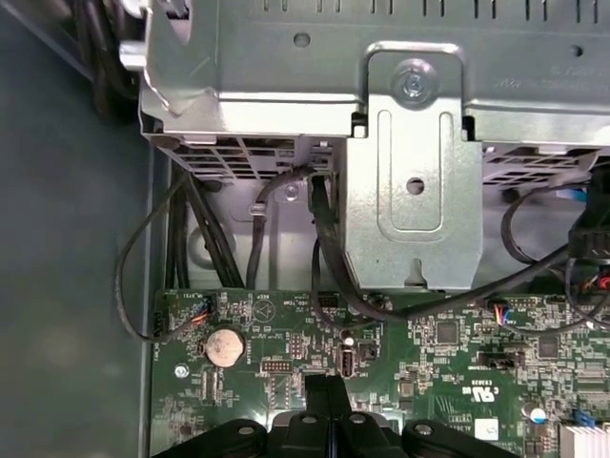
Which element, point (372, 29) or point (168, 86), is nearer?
point (168, 86)

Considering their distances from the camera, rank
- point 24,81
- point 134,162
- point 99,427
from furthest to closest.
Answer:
point 134,162 > point 99,427 > point 24,81

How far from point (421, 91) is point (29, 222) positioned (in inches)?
5.35

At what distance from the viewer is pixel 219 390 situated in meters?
0.206

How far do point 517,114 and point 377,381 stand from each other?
14.9cm

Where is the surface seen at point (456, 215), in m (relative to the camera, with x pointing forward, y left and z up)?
(0.131, -0.053, 0.006)

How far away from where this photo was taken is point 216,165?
0.185 m

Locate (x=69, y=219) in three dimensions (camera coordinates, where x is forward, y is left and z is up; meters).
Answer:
(0.135, 0.084, 0.005)

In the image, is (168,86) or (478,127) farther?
(478,127)

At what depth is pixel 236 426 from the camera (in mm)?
101

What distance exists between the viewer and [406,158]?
0.433 ft

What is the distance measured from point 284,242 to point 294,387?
0.267ft

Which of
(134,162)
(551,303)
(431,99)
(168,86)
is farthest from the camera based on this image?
(551,303)

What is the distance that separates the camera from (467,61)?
0.134 meters

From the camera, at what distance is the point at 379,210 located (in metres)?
0.131

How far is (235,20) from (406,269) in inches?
4.14

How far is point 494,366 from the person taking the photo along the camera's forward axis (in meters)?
0.209

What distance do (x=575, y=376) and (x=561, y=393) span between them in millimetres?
12

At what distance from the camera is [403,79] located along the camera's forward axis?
0.133 metres

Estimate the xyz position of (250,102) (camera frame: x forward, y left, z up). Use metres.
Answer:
(0.134, 0.019, 0.046)

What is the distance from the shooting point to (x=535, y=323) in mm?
212

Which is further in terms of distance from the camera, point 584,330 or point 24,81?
point 584,330

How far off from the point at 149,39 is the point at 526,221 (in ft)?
0.758
